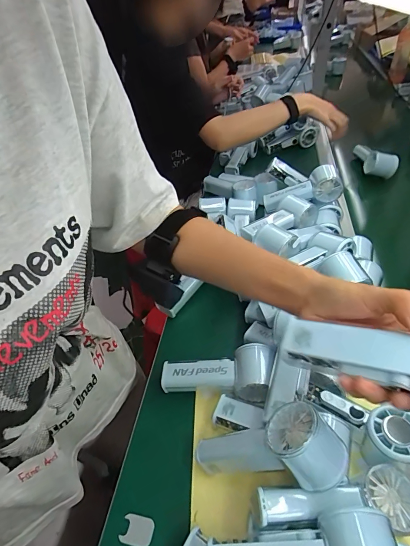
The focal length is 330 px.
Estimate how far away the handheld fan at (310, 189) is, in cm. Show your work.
Edges: (263, 198), (341, 180)
Physical span ≈ 16.3 cm
Apparent span = √((341 - 263)² + (198 - 180)²) = 80 px
Distance = focal length × physical span / apparent span = 330 × 16.3 / 80 = 67.2 cm
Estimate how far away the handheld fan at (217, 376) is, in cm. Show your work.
Edges: (163, 364), (270, 377)
Physical span ≈ 14.7 cm
Apparent span = √((270 - 163)² + (377 - 364)²) = 108 px
Distance = focal length × physical span / apparent span = 330 × 14.7 / 108 = 44.9 cm
